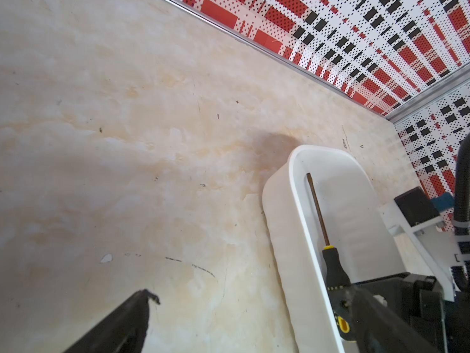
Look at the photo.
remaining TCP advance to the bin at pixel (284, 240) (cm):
12
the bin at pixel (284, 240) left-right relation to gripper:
right
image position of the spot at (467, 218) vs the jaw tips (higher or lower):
higher
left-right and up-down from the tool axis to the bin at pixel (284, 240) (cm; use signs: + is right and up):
4, -7
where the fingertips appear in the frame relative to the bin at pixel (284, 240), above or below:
below
